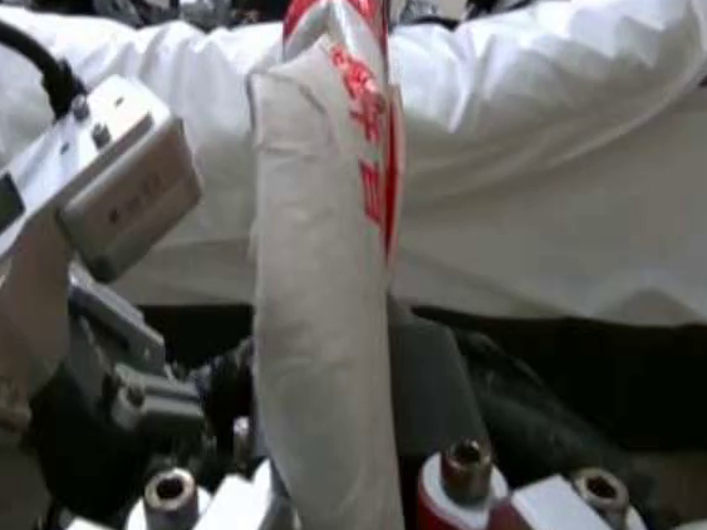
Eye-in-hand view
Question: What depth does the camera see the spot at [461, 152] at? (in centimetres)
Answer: 65.4 centimetres

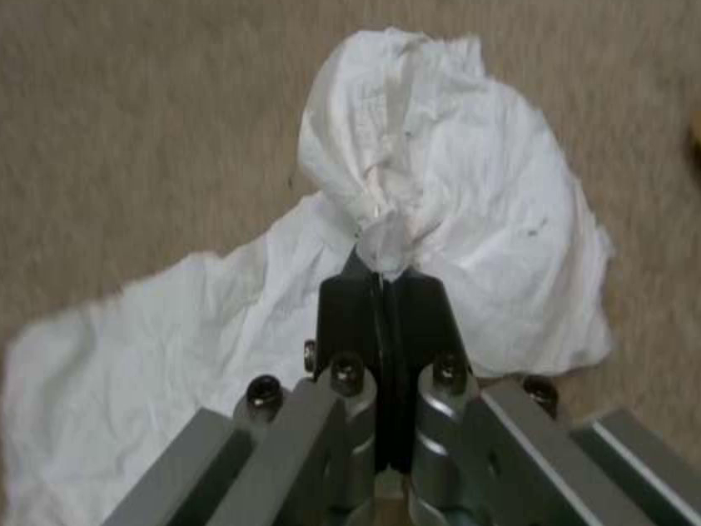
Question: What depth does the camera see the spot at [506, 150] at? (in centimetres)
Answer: 13.5 centimetres

